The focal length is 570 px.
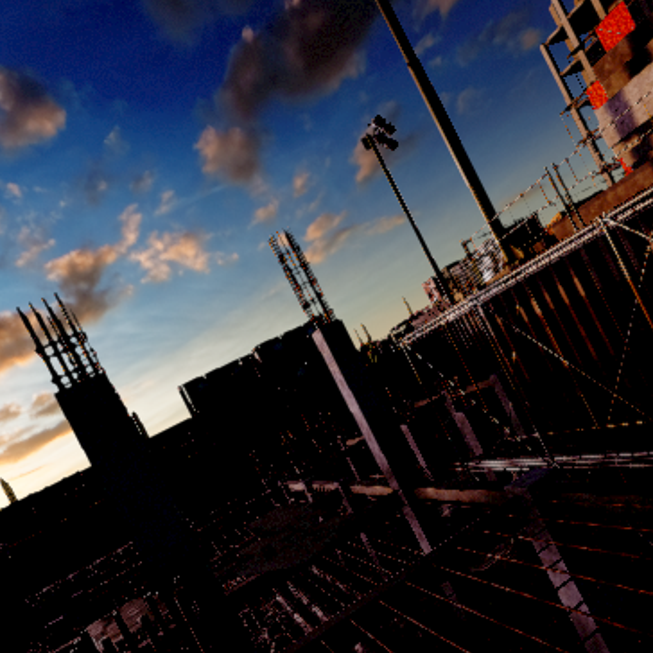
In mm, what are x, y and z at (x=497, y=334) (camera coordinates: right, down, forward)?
(4522, 299, 14864)

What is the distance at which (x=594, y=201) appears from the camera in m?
12.4

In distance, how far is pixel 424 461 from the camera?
2357cm

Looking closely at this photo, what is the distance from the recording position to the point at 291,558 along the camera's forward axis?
37.6 feet

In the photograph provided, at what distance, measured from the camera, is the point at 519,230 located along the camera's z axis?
1085 inches

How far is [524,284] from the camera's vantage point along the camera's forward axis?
13.2 metres

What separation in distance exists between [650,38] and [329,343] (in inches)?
376

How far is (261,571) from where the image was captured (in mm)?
11733

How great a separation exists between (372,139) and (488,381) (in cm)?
1544

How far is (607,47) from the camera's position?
59.2 m

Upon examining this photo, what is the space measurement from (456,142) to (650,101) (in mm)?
4287

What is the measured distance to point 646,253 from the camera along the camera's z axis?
9.97 meters

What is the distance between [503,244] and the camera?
47.5 feet

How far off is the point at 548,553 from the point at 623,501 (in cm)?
198

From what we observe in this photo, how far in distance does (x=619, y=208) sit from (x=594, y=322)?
4137 millimetres

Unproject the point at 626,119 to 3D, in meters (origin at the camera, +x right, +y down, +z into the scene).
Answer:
(6.77, -4.53, 13.17)

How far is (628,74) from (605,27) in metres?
54.9

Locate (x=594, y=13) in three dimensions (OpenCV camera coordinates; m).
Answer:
(29.49, -33.46, 65.82)
